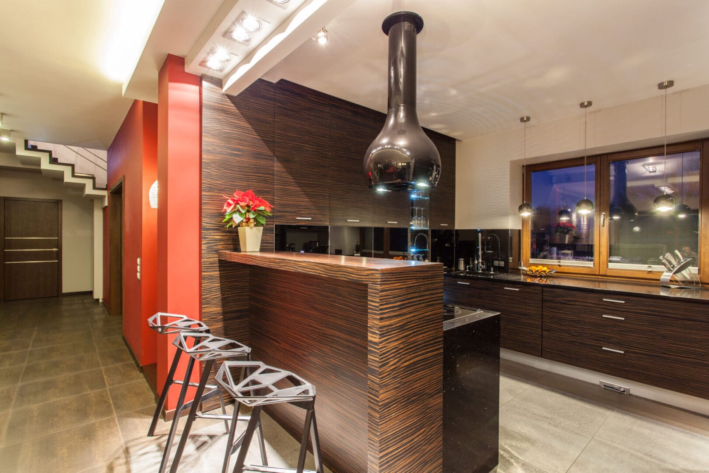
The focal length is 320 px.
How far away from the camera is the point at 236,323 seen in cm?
262

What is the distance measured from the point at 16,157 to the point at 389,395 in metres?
7.90

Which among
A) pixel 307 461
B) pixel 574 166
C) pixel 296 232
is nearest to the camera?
pixel 307 461

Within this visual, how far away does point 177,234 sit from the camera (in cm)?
234

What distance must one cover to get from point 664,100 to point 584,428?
3.07 metres

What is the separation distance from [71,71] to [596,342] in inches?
204

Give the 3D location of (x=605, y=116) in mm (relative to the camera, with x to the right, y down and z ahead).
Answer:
(2668, -1272, 3430)

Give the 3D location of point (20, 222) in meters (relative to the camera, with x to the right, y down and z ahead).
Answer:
(-6.67, -0.28, 6.44)

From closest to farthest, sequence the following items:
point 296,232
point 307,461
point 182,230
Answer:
point 307,461 < point 182,230 < point 296,232

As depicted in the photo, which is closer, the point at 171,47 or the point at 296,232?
the point at 171,47

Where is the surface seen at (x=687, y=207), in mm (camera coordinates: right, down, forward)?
(3207, -280, 3105)

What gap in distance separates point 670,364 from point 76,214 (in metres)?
9.70

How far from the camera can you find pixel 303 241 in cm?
306

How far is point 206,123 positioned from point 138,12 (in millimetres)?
750

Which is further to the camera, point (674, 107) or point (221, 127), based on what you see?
point (674, 107)

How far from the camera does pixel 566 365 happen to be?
324 centimetres

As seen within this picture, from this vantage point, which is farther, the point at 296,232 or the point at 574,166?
the point at 574,166

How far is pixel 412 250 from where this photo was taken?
420 centimetres

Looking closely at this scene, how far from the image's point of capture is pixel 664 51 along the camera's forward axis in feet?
7.74

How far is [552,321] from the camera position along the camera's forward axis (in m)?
3.23

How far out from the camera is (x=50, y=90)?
3.09m

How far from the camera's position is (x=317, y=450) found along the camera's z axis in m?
1.29

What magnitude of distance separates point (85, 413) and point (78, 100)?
2984 millimetres
